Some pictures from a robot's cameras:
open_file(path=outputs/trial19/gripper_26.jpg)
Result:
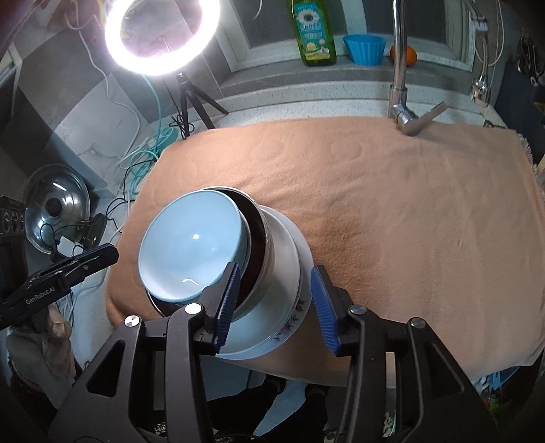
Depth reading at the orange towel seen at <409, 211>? 23.8 cm
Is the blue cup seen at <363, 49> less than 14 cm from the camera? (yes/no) no
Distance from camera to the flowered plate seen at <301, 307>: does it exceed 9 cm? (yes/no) yes
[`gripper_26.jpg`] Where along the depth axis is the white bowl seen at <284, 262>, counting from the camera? 20.8 cm
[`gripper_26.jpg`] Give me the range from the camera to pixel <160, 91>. 52.3 cm
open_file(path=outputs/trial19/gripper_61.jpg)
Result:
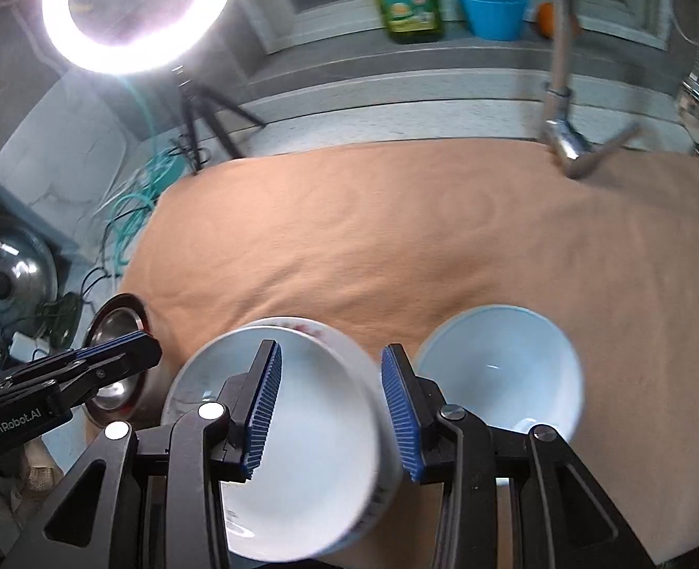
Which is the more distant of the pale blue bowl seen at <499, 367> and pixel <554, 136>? pixel <554, 136>
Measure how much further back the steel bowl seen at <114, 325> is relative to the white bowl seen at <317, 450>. 6.7 cm
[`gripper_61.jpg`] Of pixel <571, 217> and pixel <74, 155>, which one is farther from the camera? pixel <74, 155>
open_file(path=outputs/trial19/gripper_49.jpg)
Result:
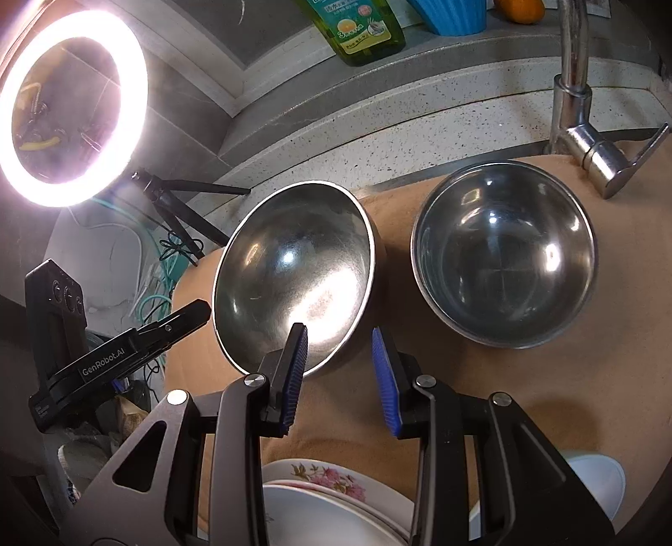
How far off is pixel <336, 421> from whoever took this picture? 17.7 cm
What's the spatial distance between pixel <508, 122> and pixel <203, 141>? 42.0 cm
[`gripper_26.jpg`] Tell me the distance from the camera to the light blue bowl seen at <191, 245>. 18.0 cm
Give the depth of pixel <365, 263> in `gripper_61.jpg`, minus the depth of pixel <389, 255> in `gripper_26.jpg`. 5.5 cm
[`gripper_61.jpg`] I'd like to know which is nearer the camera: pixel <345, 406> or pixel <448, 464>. pixel <448, 464>
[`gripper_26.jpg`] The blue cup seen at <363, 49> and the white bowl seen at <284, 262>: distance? 48.2 cm
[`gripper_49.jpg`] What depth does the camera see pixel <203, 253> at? 39.4 cm
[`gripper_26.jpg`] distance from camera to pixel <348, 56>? 41.3 cm
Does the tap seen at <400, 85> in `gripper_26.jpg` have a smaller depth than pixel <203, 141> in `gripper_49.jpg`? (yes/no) yes
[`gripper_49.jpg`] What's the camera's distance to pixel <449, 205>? 14.0 cm
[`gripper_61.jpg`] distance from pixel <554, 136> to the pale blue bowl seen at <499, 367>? 23.4 cm
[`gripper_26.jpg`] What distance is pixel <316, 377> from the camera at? 18.0 cm
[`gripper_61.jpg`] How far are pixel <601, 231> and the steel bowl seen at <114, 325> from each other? 48.3 cm
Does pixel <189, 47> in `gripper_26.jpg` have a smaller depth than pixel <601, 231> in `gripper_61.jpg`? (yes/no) no
